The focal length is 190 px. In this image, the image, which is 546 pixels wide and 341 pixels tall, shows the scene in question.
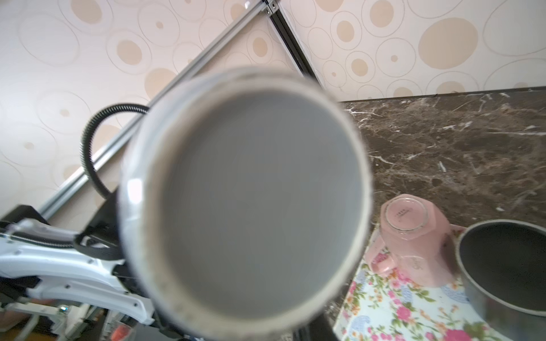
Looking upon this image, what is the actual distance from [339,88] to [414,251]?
64.0cm

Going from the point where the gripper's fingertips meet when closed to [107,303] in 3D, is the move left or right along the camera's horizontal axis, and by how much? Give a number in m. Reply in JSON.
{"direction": "left", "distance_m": 0.287}

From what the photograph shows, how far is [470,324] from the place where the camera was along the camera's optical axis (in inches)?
8.86

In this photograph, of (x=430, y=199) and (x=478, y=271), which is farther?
(x=430, y=199)

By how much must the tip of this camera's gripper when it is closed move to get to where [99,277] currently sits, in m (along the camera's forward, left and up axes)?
(0.159, 0.231, -0.085)

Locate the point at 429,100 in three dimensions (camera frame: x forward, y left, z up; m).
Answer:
(0.477, -0.391, 0.161)

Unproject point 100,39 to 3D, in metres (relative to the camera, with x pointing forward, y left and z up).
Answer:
(0.498, 0.453, 0.318)

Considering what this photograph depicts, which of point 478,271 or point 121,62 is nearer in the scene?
point 478,271

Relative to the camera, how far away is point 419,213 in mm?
230

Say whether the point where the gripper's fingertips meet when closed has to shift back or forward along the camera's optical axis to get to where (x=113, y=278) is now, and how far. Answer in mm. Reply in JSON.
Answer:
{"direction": "forward", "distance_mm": 152}

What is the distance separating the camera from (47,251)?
0.831ft

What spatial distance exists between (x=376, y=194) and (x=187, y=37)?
670 millimetres

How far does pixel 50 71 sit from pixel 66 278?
0.491 meters

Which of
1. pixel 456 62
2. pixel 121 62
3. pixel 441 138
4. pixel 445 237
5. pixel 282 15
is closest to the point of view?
pixel 445 237

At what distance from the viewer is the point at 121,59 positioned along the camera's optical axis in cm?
52.5

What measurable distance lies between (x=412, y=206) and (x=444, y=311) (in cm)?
13.4

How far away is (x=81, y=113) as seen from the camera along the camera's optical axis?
0.512 metres

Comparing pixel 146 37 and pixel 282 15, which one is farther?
pixel 282 15

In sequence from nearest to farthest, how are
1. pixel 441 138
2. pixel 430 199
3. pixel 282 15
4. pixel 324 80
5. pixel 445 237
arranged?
1. pixel 445 237
2. pixel 430 199
3. pixel 441 138
4. pixel 282 15
5. pixel 324 80

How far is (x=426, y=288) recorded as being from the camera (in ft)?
0.877

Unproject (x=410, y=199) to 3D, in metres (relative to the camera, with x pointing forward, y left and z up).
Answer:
(0.245, -0.176, -0.037)

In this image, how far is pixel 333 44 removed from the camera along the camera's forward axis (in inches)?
24.33

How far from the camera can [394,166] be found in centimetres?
42.2

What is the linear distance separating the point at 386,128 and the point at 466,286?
1.274ft

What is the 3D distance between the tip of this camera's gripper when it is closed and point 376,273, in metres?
0.303

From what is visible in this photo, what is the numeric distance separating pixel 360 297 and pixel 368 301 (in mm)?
13

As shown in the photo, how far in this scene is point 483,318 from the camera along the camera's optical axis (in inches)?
8.53
